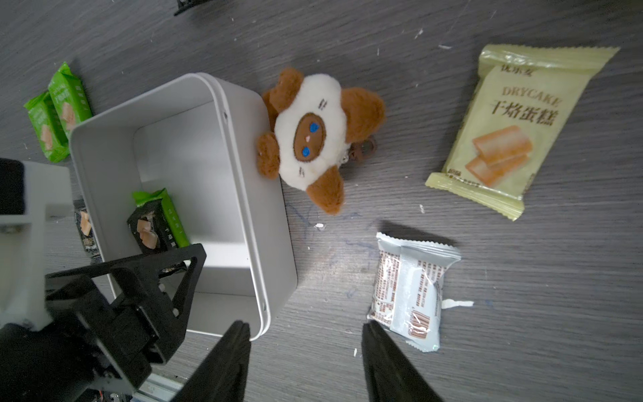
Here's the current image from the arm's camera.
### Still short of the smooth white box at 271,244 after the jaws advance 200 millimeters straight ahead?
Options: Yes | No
No

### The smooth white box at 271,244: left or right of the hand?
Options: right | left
left

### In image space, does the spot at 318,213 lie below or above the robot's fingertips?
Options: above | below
above

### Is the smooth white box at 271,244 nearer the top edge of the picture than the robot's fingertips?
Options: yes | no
yes

